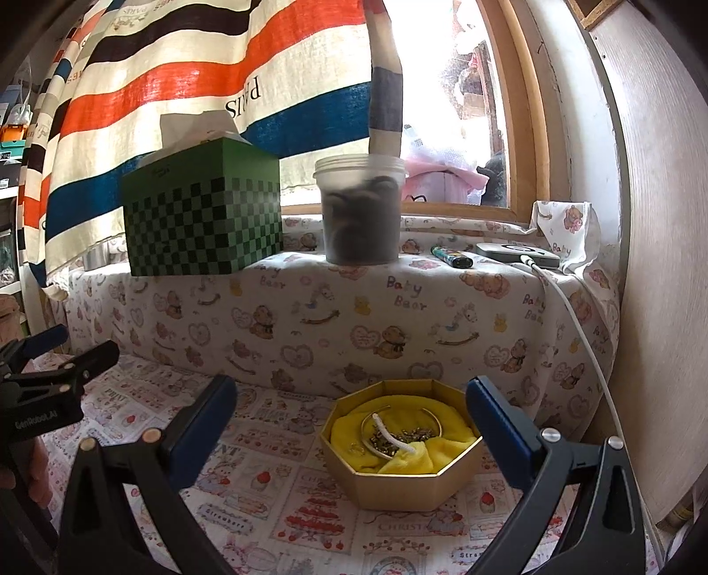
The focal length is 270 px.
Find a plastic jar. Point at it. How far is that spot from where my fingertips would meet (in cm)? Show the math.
Where the fingertips would meet: at (354, 373), depth ≈ 12.9 cm
Plastic jar: at (359, 186), depth ≈ 23.2 cm
Forward = object depth − fingertip depth = 23.2 − 12.9 = 10.3 cm
Right of the fingertips ≈ 0.6 cm
Down from the fingertips ≈ -13.8 cm
Distance = √(forward² + right² + down²) = √(10.3² + 0.6² + (-13.8)²) = 17.2 cm
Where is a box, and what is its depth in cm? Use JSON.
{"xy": [370, 490], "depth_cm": 13.9}
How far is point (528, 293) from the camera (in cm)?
21.4
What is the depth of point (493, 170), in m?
0.366
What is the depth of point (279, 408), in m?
0.261
